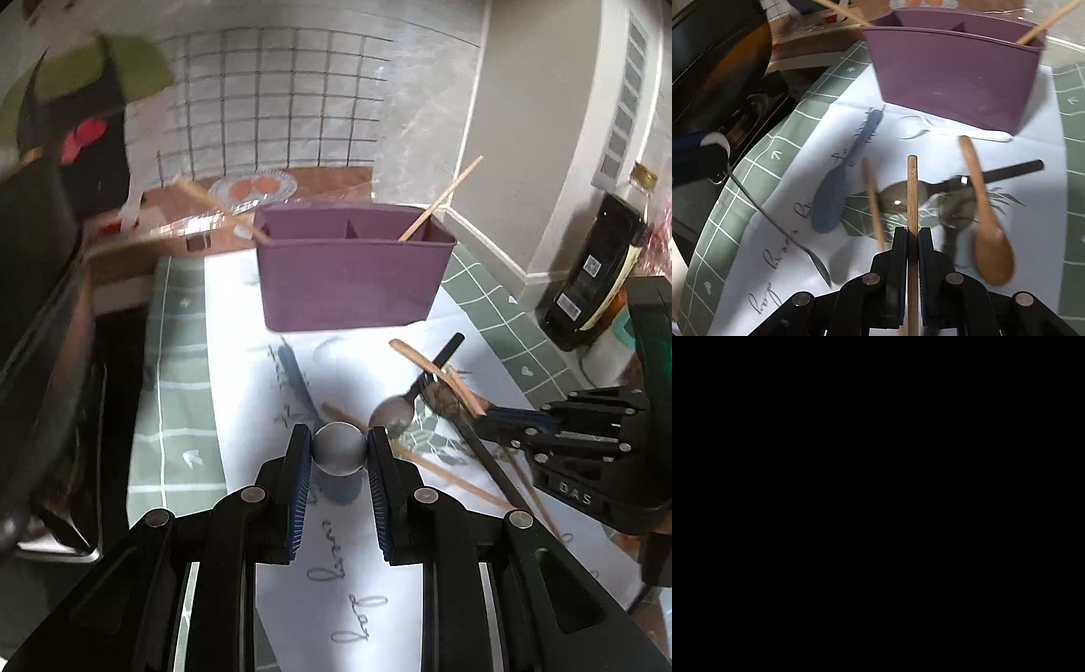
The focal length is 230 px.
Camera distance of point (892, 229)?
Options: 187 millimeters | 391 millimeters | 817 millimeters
187 millimeters
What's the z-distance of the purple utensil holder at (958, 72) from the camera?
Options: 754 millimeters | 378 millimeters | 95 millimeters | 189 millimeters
189 millimeters
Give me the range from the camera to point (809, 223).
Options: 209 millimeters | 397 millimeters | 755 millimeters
209 millimeters
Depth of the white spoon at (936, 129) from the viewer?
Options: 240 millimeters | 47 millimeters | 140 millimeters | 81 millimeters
240 millimeters
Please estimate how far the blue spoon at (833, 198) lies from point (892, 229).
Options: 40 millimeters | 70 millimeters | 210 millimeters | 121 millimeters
70 millimeters
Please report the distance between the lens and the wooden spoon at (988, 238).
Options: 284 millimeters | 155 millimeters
155 millimeters
